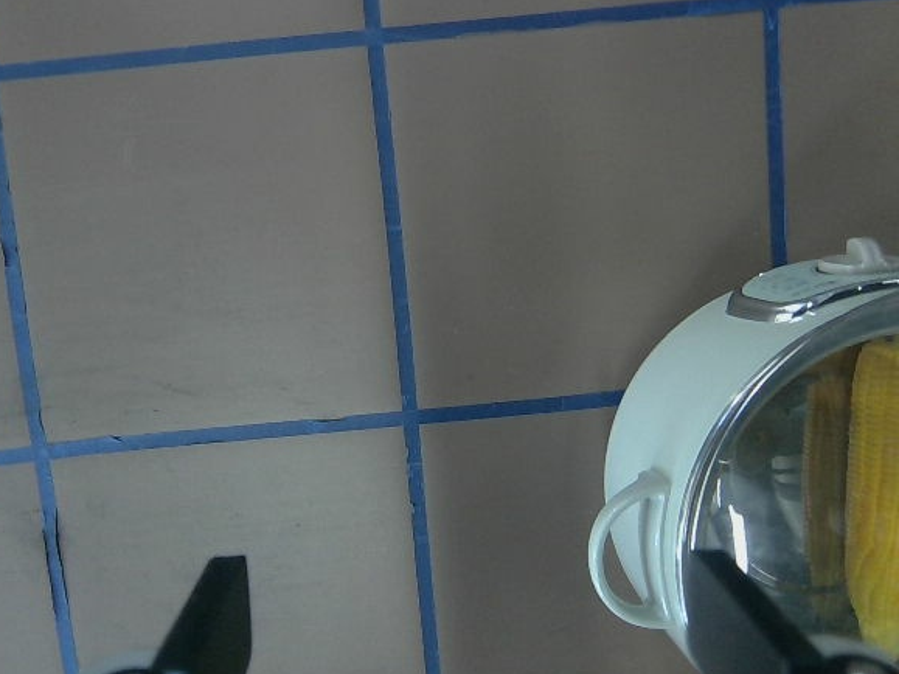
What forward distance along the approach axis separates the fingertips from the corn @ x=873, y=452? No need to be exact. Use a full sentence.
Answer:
Only counting the approach direction, the corn @ x=873, y=452 is forward of the fingertip plane by 9 inches.
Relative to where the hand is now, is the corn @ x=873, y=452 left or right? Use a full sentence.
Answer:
The lateral correction needed for the corn @ x=873, y=452 is to the right.
